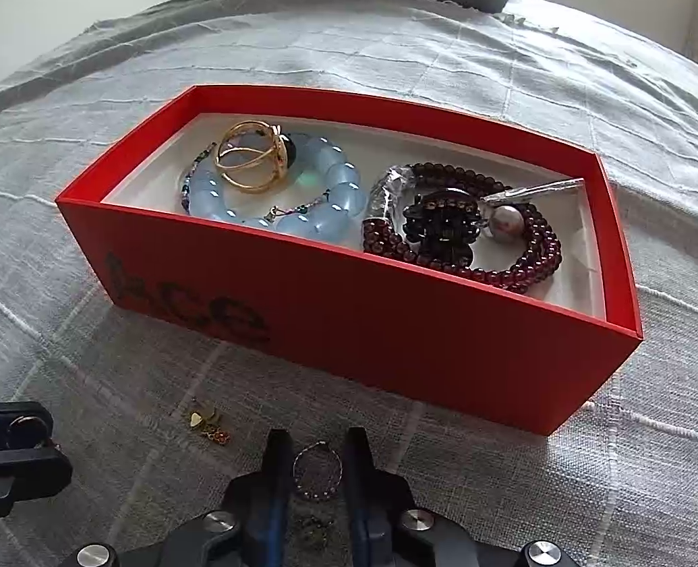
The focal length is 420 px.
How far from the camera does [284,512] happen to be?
0.259ft

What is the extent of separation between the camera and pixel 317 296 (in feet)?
0.349

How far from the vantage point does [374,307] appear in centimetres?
10.2

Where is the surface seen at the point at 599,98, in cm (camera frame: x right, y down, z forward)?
(22.9, -17.6, 30.6)

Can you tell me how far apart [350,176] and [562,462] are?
0.379 ft

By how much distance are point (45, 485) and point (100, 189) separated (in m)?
0.103

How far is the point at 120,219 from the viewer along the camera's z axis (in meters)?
0.109

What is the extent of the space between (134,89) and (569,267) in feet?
1.271

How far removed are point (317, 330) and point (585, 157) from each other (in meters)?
0.119

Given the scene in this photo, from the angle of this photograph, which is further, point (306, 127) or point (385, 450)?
point (306, 127)

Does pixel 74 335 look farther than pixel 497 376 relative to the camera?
Yes

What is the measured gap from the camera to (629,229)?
18.9 cm

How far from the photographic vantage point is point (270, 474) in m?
0.090

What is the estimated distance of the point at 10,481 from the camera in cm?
7.6

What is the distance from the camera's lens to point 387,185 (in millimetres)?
133

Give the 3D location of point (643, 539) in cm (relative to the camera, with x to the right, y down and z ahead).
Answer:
(9.9, 7.7, 9.1)

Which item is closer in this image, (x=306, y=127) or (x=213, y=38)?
(x=306, y=127)

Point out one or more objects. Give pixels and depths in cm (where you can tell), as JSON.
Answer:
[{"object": "red box", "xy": [384, 327], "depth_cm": 10.7}, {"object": "dark red bead bracelet", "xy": [492, 260]}, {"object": "black clip", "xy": [442, 230], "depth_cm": 11.8}, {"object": "pale blue bead bracelet", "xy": [276, 199]}, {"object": "gold ring", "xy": [249, 159]}]
